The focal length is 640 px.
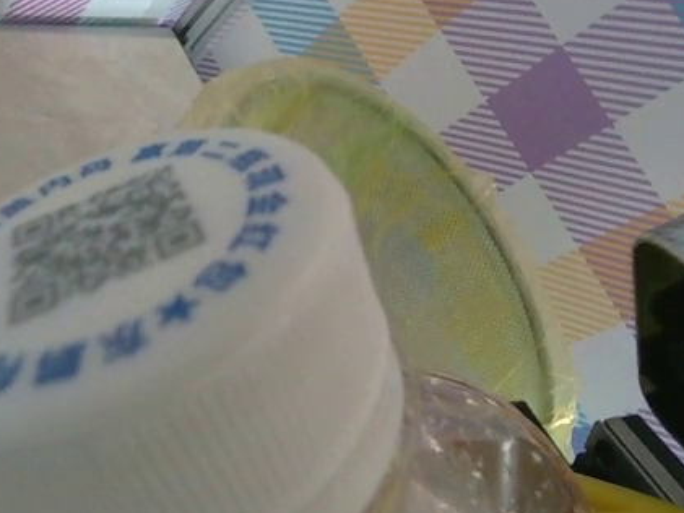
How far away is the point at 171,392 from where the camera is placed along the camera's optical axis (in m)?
0.044

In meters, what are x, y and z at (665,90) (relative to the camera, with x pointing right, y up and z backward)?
(0.286, 0.147, -0.580)

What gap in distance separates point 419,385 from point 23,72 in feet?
2.029

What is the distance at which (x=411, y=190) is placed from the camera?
0.468m

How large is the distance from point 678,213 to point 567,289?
126 millimetres

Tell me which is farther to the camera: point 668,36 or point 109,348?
point 668,36

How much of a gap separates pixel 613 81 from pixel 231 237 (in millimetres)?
624

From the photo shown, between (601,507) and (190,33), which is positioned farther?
(190,33)

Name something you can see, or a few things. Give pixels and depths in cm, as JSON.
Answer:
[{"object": "white cap", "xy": [119, 361], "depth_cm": 4.5}]

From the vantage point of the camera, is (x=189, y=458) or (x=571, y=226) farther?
(x=571, y=226)

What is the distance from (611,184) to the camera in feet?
2.043

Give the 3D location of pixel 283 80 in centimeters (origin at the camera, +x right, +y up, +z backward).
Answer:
(-3.1, 9.2, -33.5)

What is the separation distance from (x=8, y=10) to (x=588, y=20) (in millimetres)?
545

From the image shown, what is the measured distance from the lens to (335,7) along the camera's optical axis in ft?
2.358

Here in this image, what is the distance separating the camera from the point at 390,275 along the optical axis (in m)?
0.494

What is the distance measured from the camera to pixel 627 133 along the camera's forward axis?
604 millimetres

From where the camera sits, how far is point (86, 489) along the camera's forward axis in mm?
44

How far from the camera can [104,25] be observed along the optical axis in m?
0.705
